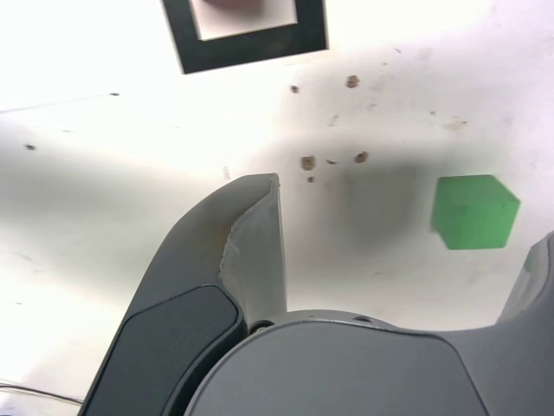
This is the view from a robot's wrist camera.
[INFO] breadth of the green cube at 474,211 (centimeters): 5.8
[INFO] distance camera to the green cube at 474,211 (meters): 0.226
